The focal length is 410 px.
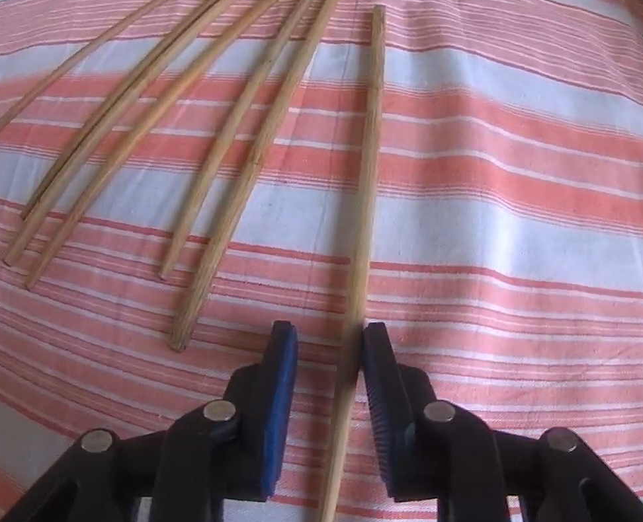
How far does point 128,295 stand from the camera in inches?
5.31

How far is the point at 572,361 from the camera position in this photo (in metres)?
0.122

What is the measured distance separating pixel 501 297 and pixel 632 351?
0.063 m

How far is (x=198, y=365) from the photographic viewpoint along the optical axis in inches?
4.98

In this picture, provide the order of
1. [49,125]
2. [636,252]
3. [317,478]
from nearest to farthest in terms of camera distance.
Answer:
[317,478] < [636,252] < [49,125]

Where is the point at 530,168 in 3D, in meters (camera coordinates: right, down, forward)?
(0.086, -0.036, 0.148)

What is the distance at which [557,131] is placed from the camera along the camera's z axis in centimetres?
15.5

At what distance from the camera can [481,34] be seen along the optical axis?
0.175 metres

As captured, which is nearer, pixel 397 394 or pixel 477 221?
pixel 397 394

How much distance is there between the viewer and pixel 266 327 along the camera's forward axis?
131 millimetres

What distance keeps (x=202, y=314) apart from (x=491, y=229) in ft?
0.346

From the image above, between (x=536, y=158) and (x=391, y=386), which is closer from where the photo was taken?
(x=391, y=386)

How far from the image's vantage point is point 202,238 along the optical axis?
0.142 metres

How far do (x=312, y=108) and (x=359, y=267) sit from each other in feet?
0.238

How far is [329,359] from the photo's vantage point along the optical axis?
0.127 metres

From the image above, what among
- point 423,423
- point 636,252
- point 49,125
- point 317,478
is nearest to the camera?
point 423,423

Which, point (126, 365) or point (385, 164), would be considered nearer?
point (126, 365)

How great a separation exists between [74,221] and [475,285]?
6.15 inches

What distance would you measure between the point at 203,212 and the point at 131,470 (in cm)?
9.9

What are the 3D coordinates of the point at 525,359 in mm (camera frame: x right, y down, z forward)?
(69, 35, 123)

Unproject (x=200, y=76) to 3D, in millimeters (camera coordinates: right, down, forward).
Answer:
(-57, -85, 170)

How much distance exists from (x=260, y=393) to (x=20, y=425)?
0.111 meters

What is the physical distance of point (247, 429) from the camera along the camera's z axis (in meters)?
0.077
